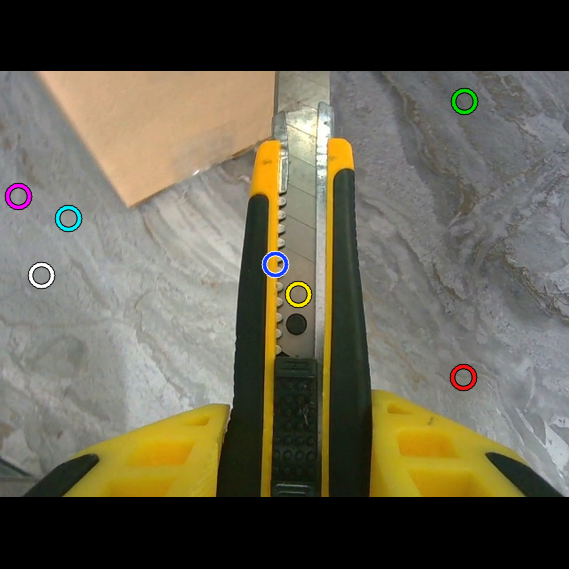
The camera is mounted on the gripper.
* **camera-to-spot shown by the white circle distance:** 248 mm
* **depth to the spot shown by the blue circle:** 87 mm
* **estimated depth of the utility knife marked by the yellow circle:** 88 mm
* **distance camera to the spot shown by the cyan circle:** 257 mm
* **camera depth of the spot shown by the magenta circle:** 254 mm
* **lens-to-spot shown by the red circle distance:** 284 mm
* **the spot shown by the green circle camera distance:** 327 mm
